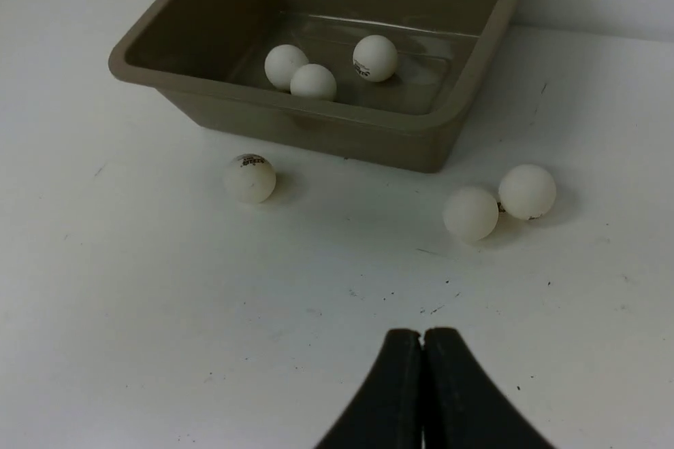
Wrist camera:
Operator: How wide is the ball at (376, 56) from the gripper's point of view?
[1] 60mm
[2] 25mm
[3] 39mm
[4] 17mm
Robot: 3
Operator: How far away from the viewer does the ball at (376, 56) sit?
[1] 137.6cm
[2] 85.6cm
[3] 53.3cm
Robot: 3
